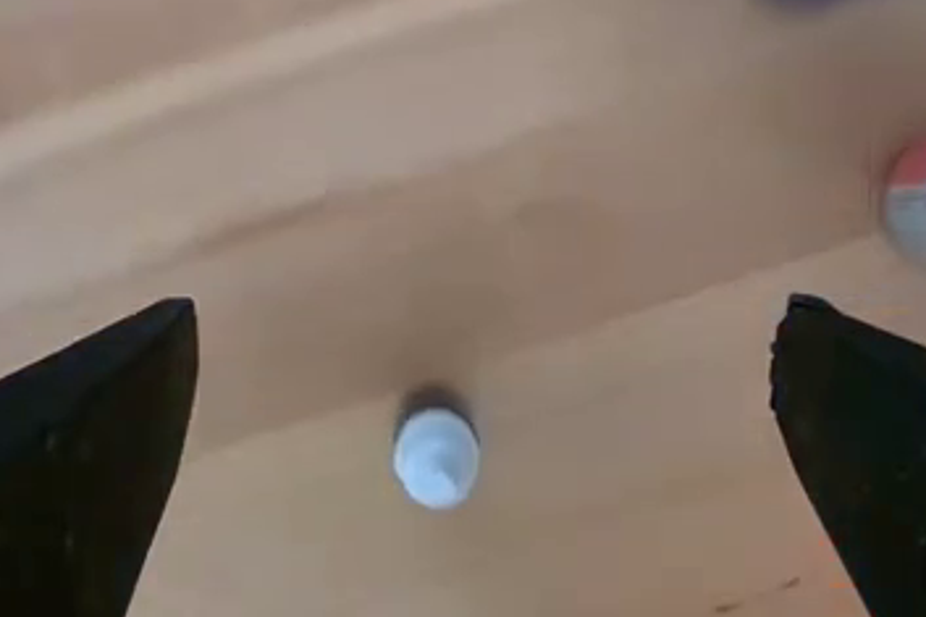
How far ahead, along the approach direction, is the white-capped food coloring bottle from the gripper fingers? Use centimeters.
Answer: 4.8
